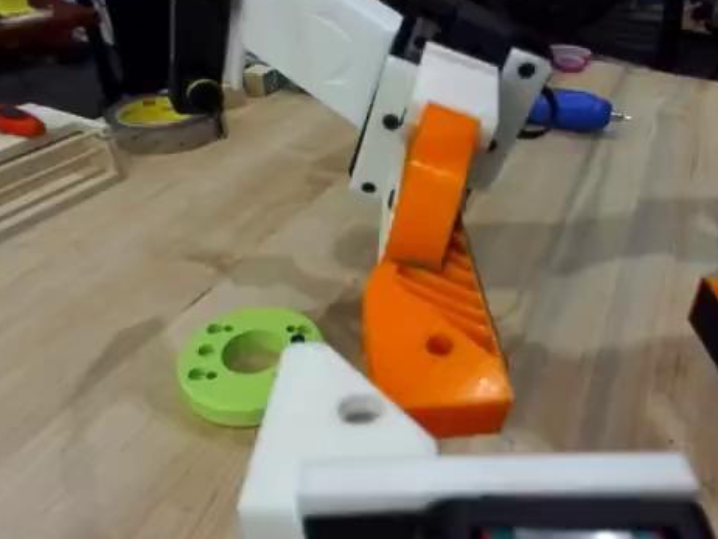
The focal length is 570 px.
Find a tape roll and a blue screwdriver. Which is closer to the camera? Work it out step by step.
Tape roll: at (153, 129), depth ≈ 57.7 cm
Blue screwdriver: at (588, 112), depth ≈ 65.7 cm
Comparison: 57.7 < 65.7
Closer to the camera: tape roll
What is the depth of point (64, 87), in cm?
279.1
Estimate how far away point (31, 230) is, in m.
0.475
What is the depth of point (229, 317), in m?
0.375
